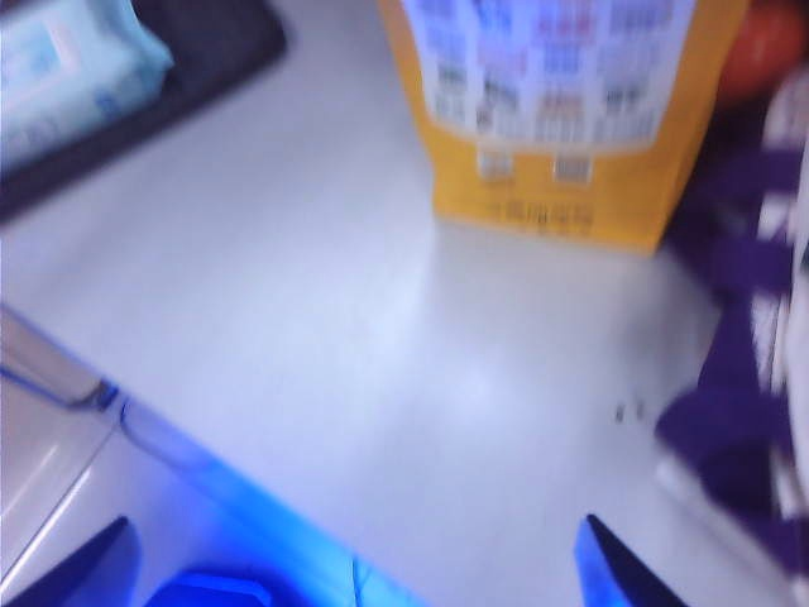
Give the up/down error between the gripper's forward axis and the bag located at 563,110, measured in the wrist camera view. Round it. Don't use digits.
Answer: up: two centimetres
